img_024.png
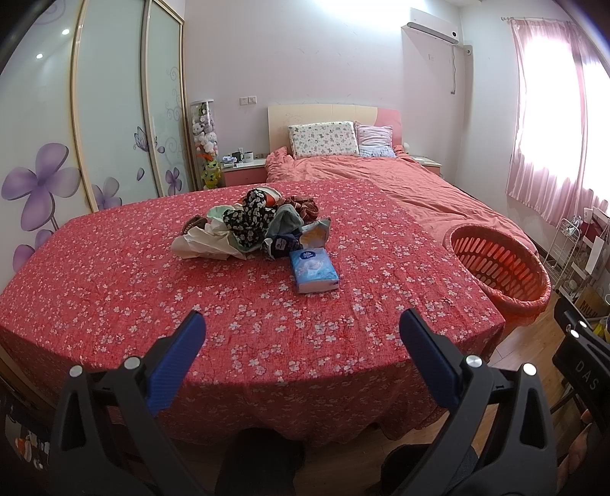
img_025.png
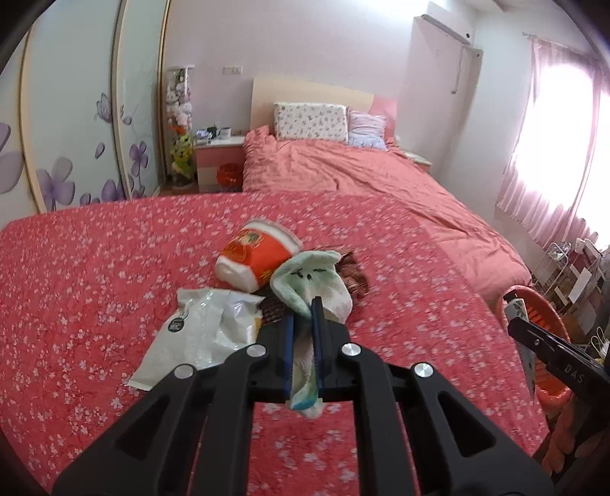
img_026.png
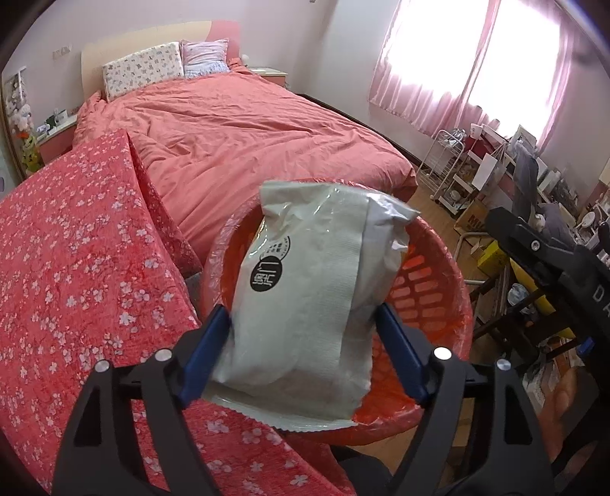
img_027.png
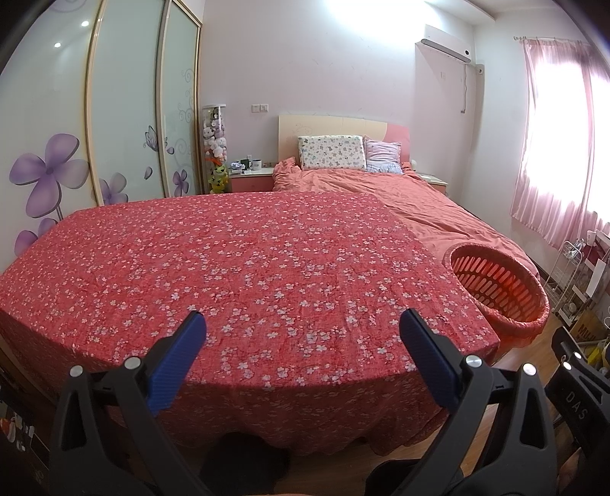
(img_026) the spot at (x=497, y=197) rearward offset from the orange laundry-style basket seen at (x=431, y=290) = 956mm
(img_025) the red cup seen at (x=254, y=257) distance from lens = 241mm
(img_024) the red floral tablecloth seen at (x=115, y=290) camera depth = 274mm
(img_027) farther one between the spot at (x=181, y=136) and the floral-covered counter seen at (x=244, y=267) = The spot at (x=181, y=136)
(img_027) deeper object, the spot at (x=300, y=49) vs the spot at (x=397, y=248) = The spot at (x=300, y=49)
